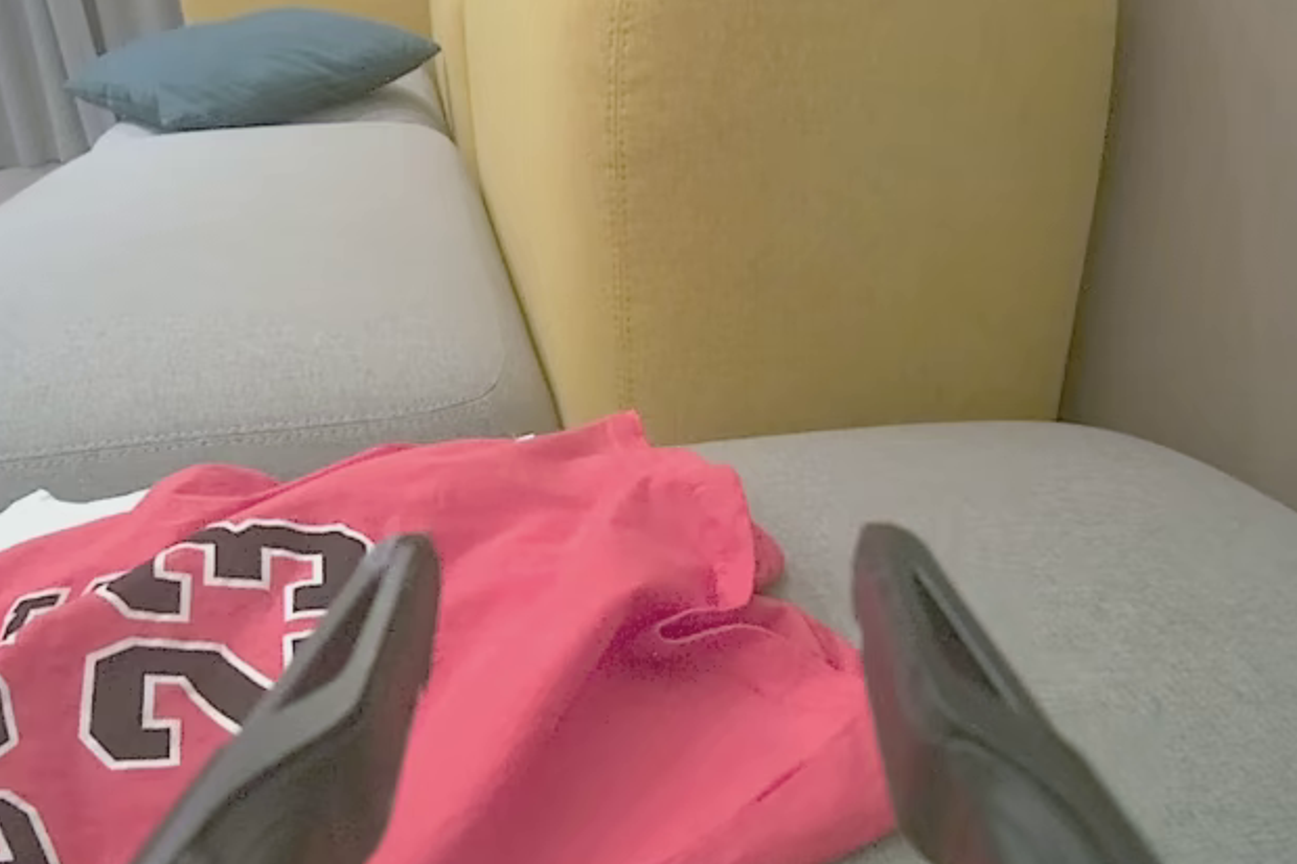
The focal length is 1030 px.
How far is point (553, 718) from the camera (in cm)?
26.2
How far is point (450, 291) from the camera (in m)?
0.800
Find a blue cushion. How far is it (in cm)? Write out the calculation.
Pixel: (270, 65)
Opposite edges: (89, 101), (424, 37)
Span in pixels = √((424 − 89)² + (101 − 37)²) = 341 px
Actual span ≈ 54.6 cm
Depth = focal length × actual span ÷ span in pixels = 1030 × 54.6 ÷ 341 = 164.9 cm
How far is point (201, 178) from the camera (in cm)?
114.4
